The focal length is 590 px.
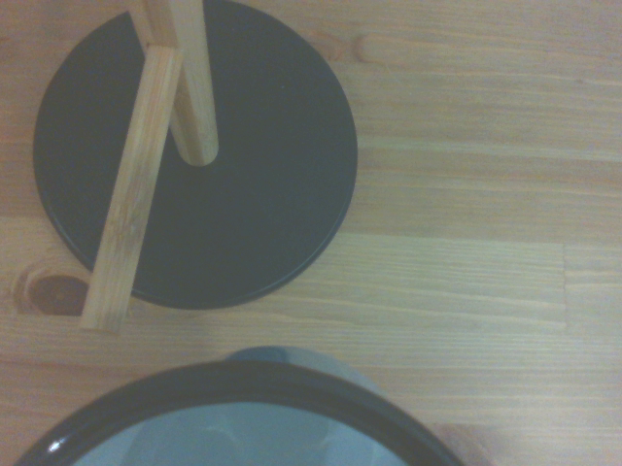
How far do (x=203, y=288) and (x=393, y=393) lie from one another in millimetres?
107

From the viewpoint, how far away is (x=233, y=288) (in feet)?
0.925

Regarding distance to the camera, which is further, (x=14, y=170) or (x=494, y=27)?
(x=494, y=27)

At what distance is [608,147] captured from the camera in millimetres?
322

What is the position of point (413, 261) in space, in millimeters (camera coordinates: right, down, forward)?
(54, 11, 303)

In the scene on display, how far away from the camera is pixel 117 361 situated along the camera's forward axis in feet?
0.928

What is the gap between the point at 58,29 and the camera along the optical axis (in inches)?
11.99

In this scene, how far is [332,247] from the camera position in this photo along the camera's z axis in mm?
301

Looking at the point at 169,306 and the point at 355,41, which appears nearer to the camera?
the point at 169,306

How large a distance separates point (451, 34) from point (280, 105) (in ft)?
0.345

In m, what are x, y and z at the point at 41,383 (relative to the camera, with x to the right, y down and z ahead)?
(-0.125, 0.068, 0.278)

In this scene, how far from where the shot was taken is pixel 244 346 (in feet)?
0.949

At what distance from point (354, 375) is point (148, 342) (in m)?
0.102

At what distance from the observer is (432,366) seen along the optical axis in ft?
0.971

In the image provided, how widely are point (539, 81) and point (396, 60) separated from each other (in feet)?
0.263

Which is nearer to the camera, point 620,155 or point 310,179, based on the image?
point 310,179

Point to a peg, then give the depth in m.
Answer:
(132, 194), 0.147 m

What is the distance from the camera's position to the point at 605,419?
0.300m
